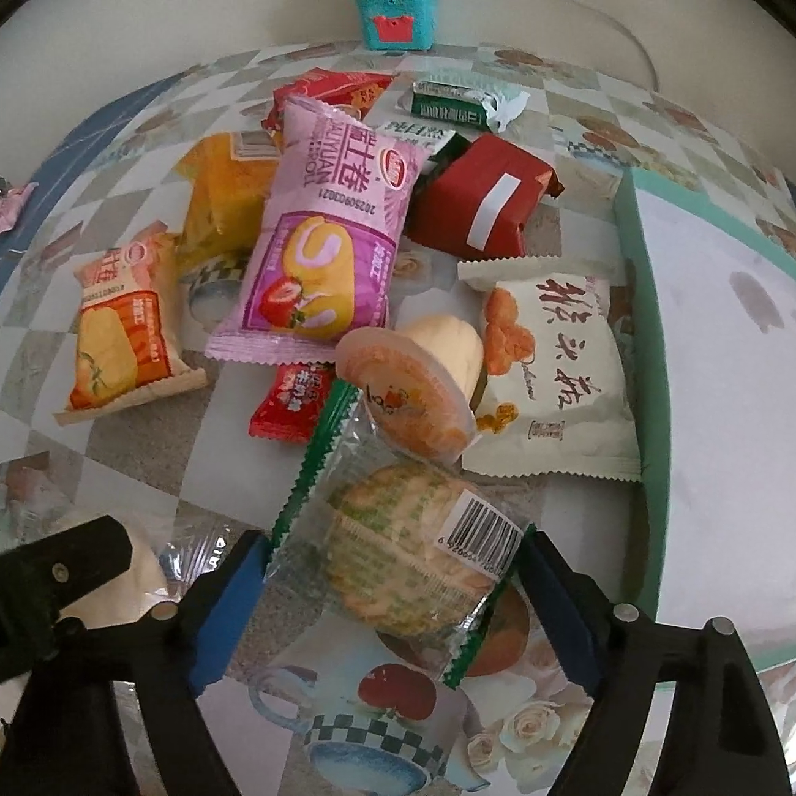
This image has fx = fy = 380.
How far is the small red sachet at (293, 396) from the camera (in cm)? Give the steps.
Physical size ≈ 2.8 cm
Edges: (275, 440), (307, 364)
Size in pixels = √((307 - 275)² + (440 - 364)²) = 82 px
Depth = focal length × physical size / size in pixels = 380 × 2.8 / 82 = 13.0 cm
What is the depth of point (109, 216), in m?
0.188
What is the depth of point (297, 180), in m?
0.103
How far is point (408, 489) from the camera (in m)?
0.100
